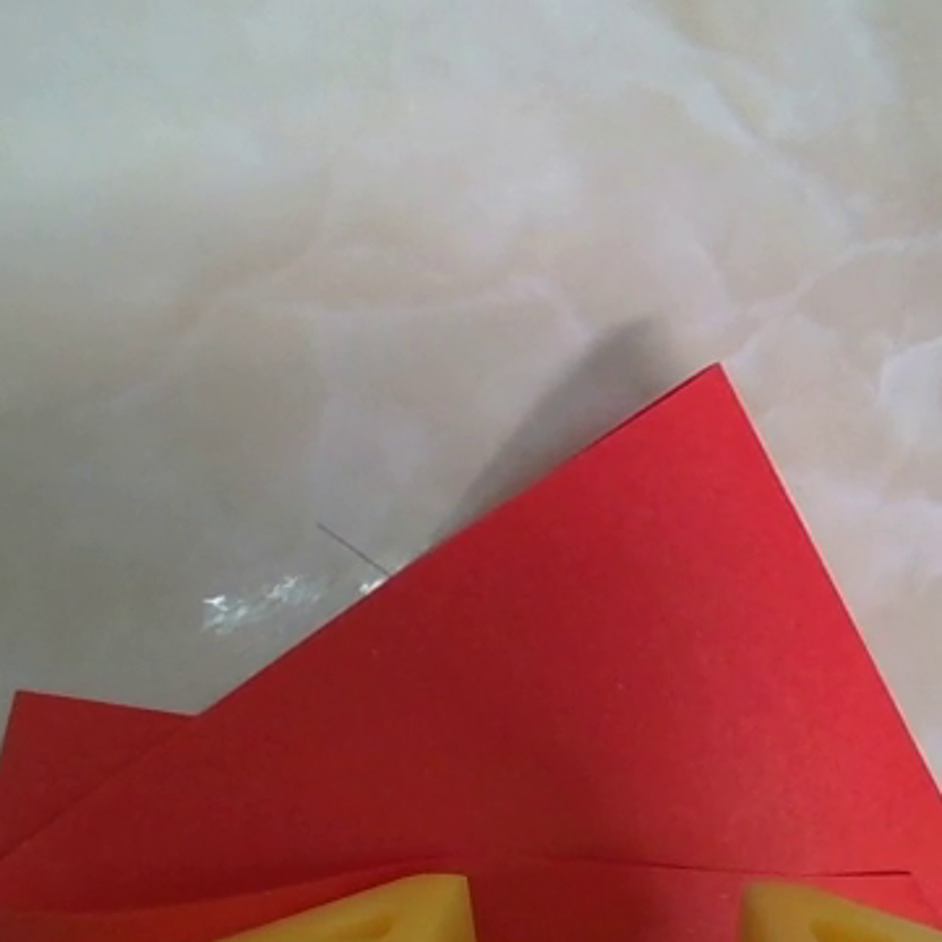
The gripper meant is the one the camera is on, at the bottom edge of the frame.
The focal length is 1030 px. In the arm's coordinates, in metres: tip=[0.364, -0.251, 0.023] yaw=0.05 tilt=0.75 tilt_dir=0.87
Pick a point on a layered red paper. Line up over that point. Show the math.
Layered red paper: at (609, 711)
Going straight down, the gripper lands at: (571, 910)
Gap right in the image ≈ 0.003 m
Gap up in the image ≈ 0.019 m
Image right, in the arm's axes = (cos(yaw), sin(yaw)) = (cos(0.05), sin(0.05)) = (0.999, 0.050)
Image up, in the arm's axes = (-sin(yaw), cos(yaw)) = (-0.050, 0.999)
Move = gap right × image right + gap up × image up = 0.003 × (0.999, 0.050) + 0.019 × (-0.050, 0.999) = (0.002, 0.019) m
Goal = tip + move = (0.364, -0.251) + (0.002, 0.019) = (0.366, -0.232) m
Length of the move = √(0.002² + 0.019²) = 0.019 m
Lined up already (within 0.02 m)? 0.019 < 0.02, so yes
